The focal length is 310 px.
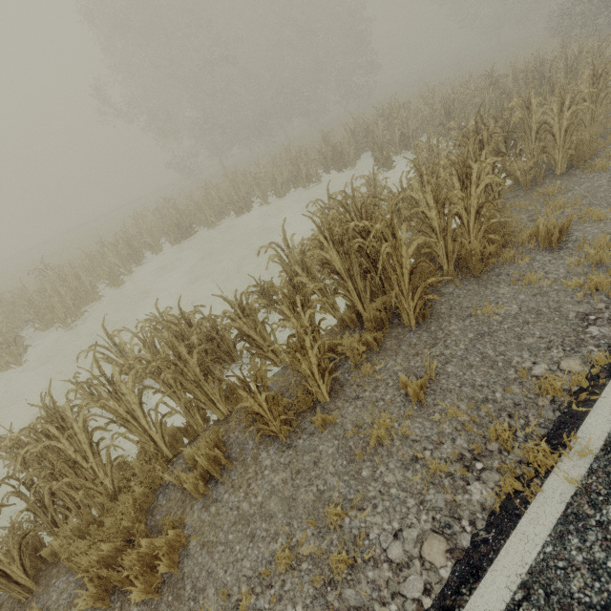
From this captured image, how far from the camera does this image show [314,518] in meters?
2.92

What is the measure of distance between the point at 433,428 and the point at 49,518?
4.82 meters

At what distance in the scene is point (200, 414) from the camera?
4.79 metres

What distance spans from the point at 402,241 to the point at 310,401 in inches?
90.9

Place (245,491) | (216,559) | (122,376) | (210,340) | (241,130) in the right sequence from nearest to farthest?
(216,559)
(245,491)
(210,340)
(122,376)
(241,130)

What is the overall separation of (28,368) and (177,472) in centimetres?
927

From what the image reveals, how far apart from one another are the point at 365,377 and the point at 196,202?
1481 cm

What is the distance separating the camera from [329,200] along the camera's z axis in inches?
329

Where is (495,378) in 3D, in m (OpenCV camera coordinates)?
(2.12, 0.81, 3.41)

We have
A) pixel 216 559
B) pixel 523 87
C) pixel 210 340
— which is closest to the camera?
pixel 216 559

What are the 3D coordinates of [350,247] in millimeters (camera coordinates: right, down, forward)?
(651, -829, 4387)

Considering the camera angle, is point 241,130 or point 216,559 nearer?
point 216,559

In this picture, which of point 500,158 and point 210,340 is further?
point 210,340

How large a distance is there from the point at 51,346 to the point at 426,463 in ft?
42.9

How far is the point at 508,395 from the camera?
126 inches

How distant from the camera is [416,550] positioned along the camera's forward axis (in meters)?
2.46

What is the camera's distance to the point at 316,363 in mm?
3639

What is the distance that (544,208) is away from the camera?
582 cm

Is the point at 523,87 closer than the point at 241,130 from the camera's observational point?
Yes

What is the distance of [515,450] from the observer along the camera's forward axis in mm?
2766

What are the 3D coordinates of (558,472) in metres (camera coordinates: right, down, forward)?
(2.01, 1.32, 2.42)

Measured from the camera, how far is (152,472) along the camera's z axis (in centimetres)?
373
